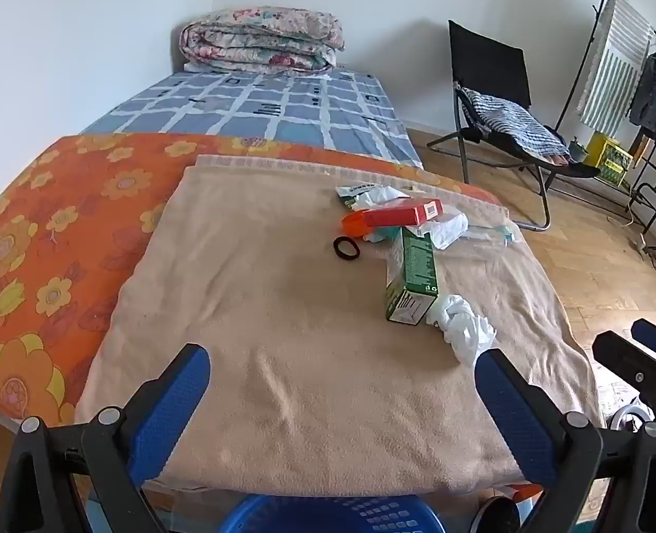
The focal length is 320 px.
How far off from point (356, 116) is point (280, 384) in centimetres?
90.6

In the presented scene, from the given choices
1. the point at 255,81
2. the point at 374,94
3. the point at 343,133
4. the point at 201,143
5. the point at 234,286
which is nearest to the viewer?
the point at 234,286

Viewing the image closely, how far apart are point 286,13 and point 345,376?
143.4cm

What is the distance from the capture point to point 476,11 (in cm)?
131.4

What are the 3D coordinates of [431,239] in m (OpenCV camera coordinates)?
(0.138, -0.035, 0.414)

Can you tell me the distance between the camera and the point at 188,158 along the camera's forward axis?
1.900 feet

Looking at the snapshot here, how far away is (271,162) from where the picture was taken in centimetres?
57.1

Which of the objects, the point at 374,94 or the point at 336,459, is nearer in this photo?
the point at 336,459

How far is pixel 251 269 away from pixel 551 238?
4.824 ft

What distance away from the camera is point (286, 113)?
35.32 inches

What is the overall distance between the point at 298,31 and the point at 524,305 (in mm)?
1312

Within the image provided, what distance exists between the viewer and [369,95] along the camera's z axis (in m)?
1.233

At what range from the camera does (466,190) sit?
0.726m

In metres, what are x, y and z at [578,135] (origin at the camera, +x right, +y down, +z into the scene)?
(1.705, -0.883, 1.567)

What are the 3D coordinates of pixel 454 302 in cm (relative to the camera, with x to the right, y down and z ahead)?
(15.4, 4.5, 37.2)

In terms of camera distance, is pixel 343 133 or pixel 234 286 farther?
pixel 343 133

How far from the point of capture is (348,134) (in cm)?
84.7

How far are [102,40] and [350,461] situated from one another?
3.954 feet

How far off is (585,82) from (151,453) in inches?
91.24

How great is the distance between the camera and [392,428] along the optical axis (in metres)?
0.289

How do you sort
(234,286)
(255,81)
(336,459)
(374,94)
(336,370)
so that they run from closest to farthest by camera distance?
1. (336,459)
2. (336,370)
3. (234,286)
4. (255,81)
5. (374,94)

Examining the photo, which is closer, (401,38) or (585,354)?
(585,354)

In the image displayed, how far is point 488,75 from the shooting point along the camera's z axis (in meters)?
1.357
